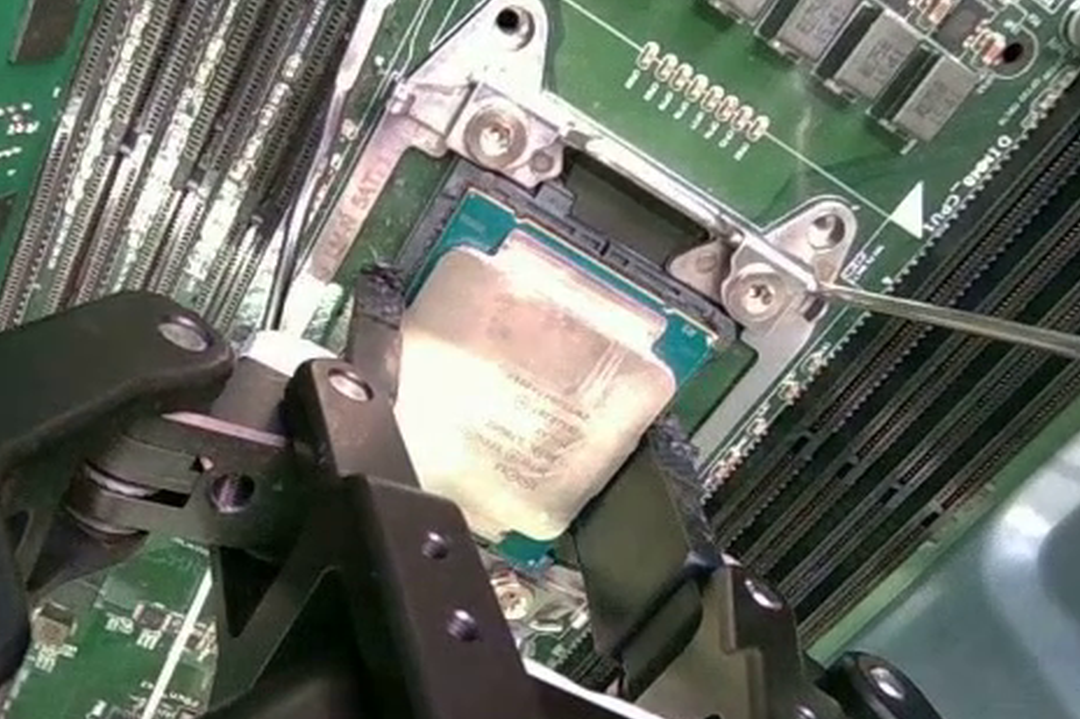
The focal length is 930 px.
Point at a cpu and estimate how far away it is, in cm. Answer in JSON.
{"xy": [536, 378], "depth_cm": 14.1}
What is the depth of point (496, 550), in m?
0.163
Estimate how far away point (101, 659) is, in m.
0.190
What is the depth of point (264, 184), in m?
0.135
